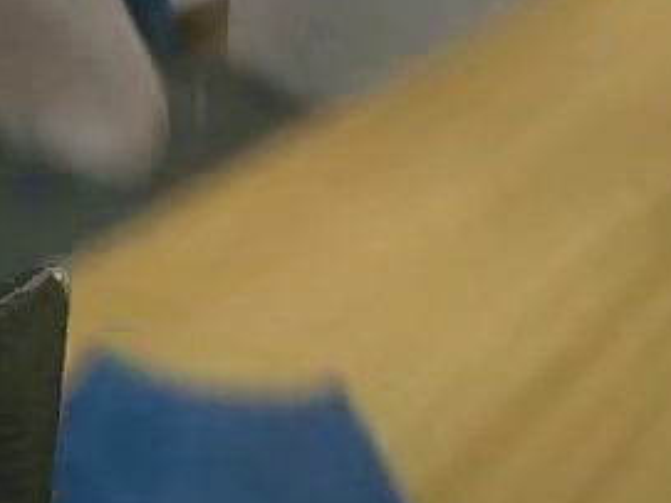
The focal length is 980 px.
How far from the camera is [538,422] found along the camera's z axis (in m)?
0.284

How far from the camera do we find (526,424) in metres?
0.282

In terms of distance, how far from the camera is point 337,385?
283 mm

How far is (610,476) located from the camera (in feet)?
0.901

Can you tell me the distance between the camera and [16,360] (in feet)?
0.297

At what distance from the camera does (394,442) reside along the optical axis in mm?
276
